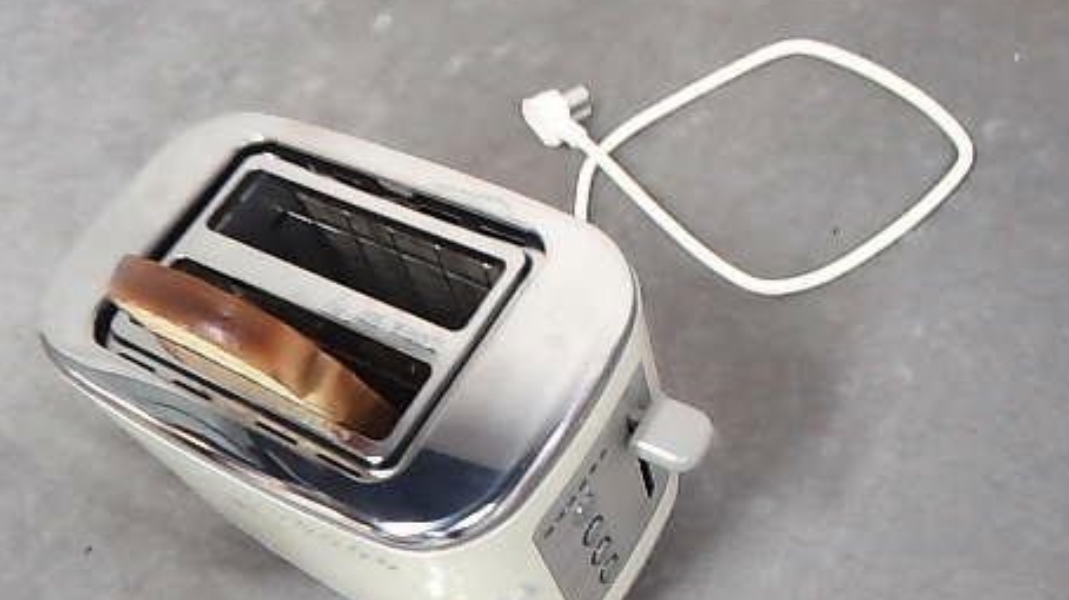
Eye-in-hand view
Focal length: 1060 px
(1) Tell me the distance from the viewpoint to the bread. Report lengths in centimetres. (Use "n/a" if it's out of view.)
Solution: 35.4 cm.
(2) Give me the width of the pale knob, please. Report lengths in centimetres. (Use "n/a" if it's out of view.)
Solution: 2.8 cm.
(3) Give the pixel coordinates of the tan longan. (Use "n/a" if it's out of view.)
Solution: n/a
